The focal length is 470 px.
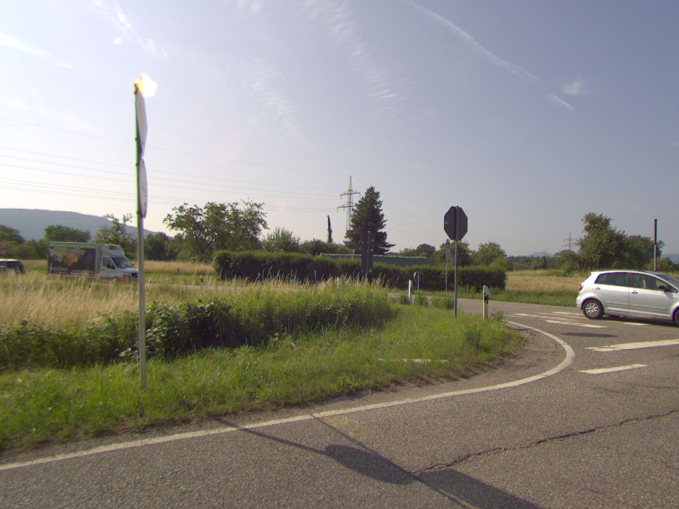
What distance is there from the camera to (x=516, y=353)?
8.25 meters

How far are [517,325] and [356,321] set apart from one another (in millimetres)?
5317

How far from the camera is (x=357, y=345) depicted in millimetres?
7526

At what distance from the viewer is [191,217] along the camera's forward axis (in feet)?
184

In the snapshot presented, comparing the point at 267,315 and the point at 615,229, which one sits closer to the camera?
the point at 267,315

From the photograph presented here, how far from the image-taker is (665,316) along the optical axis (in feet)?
44.4

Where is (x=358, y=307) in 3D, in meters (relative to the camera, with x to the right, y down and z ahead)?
(0.40, 1.12, 10.29)

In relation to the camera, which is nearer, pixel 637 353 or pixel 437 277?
pixel 637 353

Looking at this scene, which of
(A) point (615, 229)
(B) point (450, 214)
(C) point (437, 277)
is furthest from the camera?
(A) point (615, 229)

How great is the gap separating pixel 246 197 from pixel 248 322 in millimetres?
73064

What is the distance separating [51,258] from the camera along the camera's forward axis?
34544 millimetres

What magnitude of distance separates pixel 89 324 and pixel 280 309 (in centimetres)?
306

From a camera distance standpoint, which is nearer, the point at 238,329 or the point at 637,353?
the point at 238,329

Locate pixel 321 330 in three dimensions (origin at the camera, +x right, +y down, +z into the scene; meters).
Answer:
(-0.36, 1.44, 9.27)

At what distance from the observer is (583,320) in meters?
13.8

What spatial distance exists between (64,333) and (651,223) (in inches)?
741

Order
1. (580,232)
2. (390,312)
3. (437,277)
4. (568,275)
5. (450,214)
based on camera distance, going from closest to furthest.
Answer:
(390,312), (450,214), (437,277), (568,275), (580,232)

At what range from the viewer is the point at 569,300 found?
61.7ft

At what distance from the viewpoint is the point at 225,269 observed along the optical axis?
3920 centimetres

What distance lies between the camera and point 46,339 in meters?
6.41

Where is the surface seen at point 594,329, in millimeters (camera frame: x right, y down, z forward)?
(6445, 1827, 11948)

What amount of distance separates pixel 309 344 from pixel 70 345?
3.31 meters

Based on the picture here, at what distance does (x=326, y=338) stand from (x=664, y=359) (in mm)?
5738
